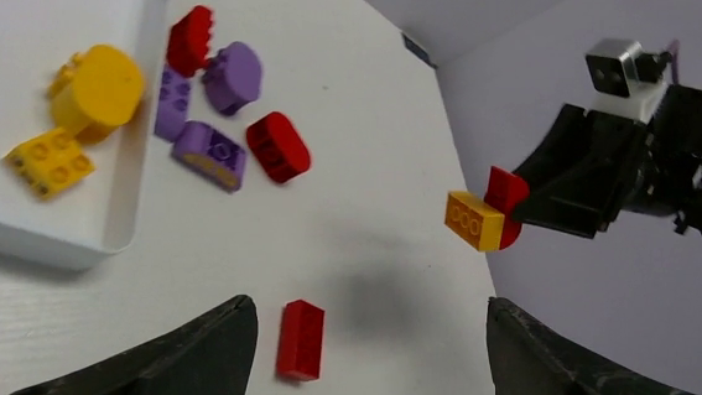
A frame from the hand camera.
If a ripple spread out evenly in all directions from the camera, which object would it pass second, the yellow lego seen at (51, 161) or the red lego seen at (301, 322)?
The red lego.

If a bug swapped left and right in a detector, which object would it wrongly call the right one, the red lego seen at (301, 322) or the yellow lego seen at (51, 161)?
The yellow lego.

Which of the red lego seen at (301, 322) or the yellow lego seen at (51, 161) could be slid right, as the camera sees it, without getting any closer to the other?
The red lego.

